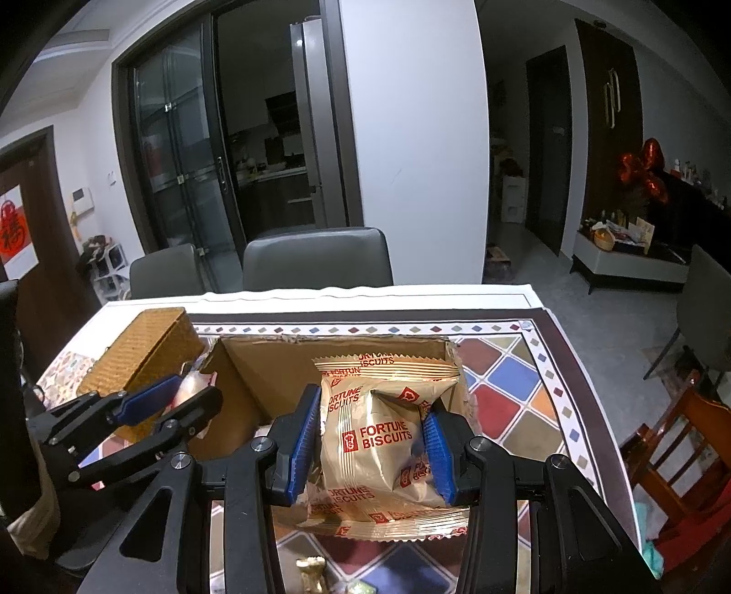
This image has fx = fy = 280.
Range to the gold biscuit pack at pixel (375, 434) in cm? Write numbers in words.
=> eight centimetres
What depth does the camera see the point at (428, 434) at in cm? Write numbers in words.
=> nine centimetres
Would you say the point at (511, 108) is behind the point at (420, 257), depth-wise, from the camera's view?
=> yep
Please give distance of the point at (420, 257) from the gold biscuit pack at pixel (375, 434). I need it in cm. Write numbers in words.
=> one hundred thirty-four centimetres
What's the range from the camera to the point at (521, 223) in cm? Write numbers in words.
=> three hundred one centimetres
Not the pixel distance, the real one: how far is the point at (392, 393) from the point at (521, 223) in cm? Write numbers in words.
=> three hundred sixty-five centimetres
